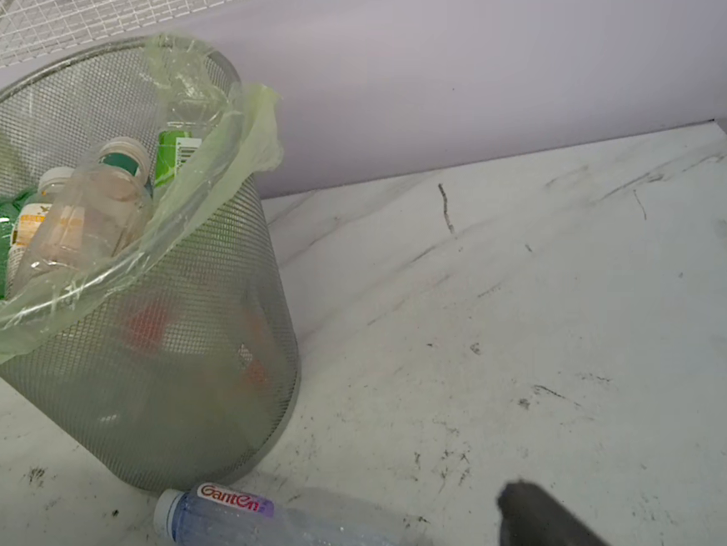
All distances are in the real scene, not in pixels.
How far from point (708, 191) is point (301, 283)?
0.39m

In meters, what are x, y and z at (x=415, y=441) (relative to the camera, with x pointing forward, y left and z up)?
(0.500, -0.035, -0.125)

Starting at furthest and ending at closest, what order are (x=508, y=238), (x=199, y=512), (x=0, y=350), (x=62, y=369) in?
(x=508, y=238), (x=199, y=512), (x=62, y=369), (x=0, y=350)

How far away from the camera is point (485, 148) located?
69.8 centimetres

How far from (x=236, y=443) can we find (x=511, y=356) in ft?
0.80

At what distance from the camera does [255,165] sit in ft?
1.06

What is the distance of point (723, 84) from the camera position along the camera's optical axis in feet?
2.18

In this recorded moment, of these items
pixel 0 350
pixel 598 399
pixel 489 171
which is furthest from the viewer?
pixel 489 171

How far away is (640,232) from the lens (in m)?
0.60

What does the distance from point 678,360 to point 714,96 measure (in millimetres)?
308

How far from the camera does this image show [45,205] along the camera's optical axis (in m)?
0.35

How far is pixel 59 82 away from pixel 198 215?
0.811 ft

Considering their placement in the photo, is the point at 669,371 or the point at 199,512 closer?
the point at 199,512

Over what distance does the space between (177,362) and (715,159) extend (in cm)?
55.9

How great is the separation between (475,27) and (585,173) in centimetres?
18.5

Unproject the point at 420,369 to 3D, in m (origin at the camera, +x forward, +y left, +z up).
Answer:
(0.537, -0.043, -0.077)

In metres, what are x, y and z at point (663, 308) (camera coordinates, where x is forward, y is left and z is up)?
(0.550, -0.238, -0.021)

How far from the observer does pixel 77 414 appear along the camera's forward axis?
0.35m

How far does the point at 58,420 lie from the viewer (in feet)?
1.20

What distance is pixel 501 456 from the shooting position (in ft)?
1.61

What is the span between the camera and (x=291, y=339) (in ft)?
1.65

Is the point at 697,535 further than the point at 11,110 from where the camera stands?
Yes

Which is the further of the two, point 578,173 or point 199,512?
point 578,173
